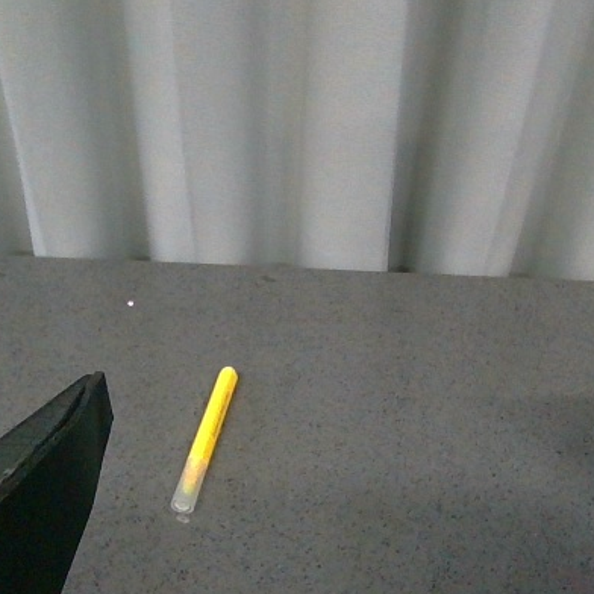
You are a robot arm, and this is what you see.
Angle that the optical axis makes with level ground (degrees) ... 33
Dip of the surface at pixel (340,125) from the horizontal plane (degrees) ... 86
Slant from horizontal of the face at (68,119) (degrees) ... 86
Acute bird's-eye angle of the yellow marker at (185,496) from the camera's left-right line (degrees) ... 81
